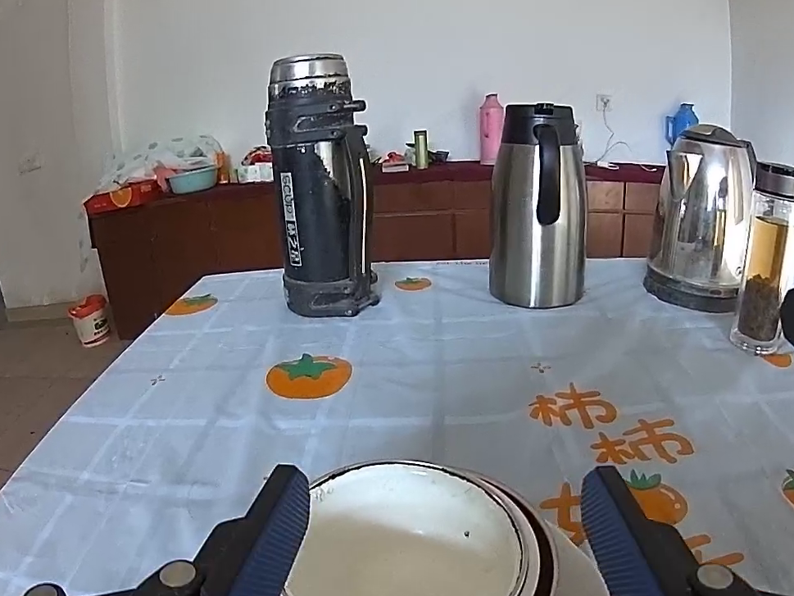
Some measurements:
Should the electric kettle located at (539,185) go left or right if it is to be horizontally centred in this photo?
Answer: Left
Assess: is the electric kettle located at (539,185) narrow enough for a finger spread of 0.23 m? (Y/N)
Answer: Y
